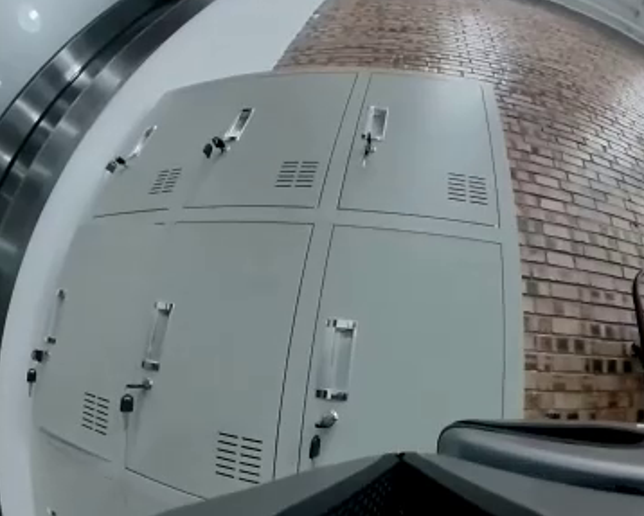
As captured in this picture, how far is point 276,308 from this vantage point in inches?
15.21

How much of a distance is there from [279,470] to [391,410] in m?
0.165

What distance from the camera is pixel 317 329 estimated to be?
0.359 m

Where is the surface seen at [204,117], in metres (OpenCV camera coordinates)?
(-0.286, -0.338, 0.649)

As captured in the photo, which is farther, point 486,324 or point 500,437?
point 486,324

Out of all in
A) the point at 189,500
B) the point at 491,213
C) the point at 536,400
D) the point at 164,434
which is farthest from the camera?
the point at 536,400

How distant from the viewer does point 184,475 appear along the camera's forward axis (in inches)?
11.83

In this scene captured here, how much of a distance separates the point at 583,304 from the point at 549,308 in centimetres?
15.2

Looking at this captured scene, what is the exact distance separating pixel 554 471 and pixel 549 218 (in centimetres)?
111.5

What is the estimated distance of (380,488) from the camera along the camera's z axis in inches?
2.76

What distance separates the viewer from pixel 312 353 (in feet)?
1.135

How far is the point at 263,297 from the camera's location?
0.398 m

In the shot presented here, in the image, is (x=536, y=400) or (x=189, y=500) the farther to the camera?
(x=536, y=400)

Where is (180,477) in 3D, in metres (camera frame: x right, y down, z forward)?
(-0.222, 0.288, 0.300)

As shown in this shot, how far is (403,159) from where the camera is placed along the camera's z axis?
0.475 meters

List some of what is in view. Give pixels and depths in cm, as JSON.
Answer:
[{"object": "locker door", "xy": [420, 331], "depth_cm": 32.9}]

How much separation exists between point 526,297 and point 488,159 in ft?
1.701

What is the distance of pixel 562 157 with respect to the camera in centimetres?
94.0
